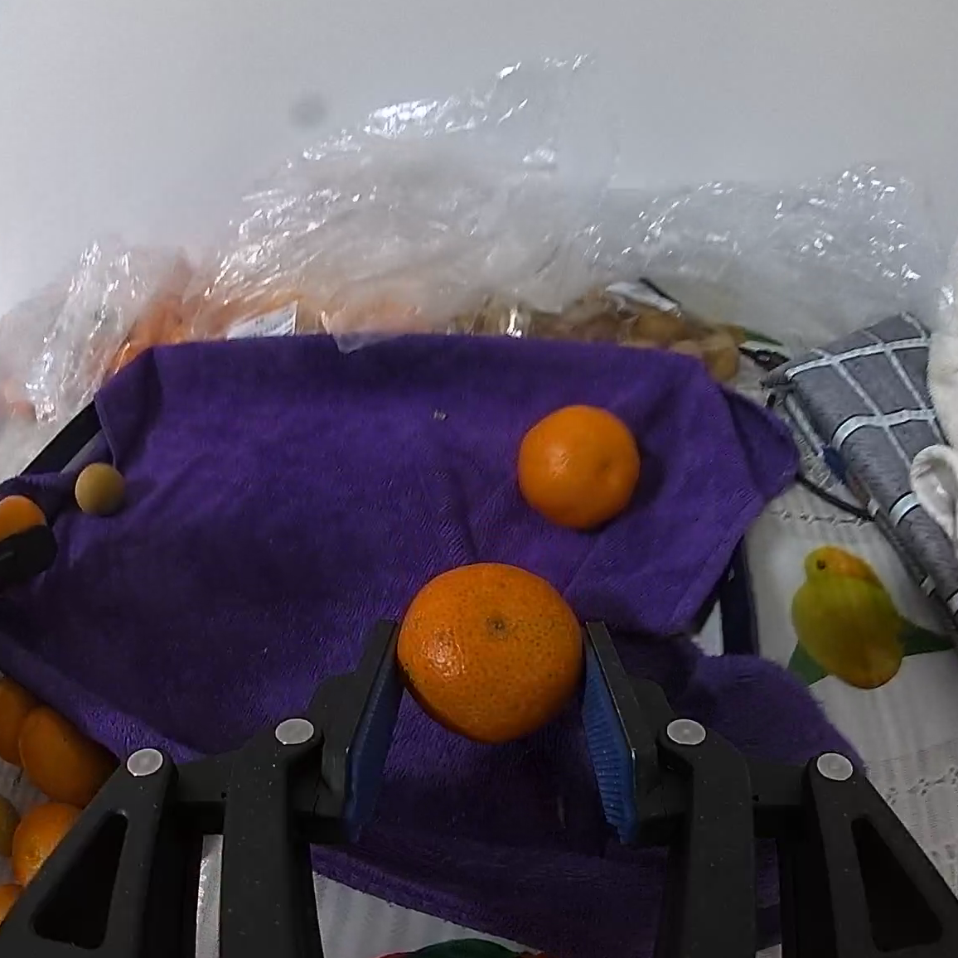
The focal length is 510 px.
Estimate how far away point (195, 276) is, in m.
0.297
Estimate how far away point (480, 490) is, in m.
0.196
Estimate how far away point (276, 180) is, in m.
0.279
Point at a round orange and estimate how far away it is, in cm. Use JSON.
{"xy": [491, 657], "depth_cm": 9.7}
